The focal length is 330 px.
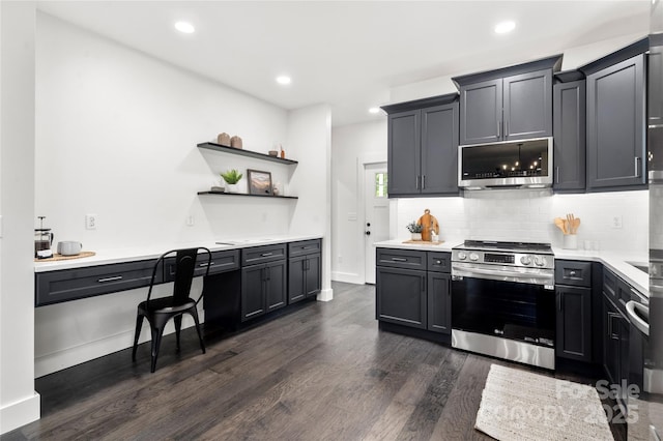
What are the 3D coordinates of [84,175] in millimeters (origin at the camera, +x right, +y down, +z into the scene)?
(-2128, -388, 2871)

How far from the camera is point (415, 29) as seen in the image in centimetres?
291

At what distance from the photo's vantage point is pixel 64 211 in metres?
2.74

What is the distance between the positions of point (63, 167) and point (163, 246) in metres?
1.05

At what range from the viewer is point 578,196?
3.14 m

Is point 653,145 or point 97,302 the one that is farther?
point 97,302

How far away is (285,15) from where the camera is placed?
8.90 feet

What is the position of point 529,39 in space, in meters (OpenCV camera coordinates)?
(1.83, -1.67, 3.08)

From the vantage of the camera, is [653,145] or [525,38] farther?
[525,38]

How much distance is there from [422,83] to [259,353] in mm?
3487

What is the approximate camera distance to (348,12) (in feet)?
8.80

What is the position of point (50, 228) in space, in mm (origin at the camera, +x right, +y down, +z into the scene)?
(-2212, 61, 2621)

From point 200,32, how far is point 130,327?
2.79m

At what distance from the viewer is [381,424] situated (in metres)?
1.99

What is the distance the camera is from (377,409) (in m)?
2.15

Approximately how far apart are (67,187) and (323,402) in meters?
2.66

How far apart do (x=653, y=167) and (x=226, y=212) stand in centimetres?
398

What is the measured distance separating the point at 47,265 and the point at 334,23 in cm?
278

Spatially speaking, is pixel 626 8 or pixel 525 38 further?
pixel 525 38

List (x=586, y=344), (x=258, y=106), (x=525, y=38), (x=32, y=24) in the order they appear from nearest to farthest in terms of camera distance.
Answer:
(x=32, y=24) → (x=586, y=344) → (x=525, y=38) → (x=258, y=106)

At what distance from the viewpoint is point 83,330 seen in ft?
9.27

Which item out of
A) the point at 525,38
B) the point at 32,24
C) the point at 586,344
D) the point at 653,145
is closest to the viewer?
the point at 653,145

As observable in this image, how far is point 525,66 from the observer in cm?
303
